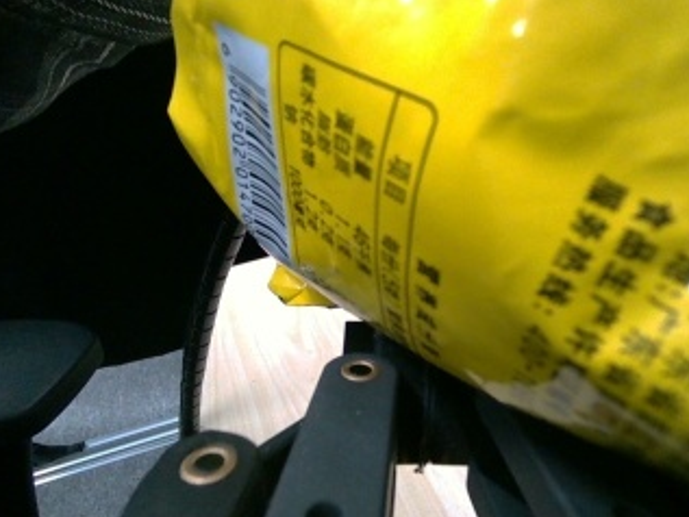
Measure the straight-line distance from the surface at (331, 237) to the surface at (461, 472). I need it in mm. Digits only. 183
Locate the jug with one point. Not found
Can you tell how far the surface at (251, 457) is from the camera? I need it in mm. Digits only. 61
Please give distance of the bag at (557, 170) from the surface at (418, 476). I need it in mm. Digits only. 211
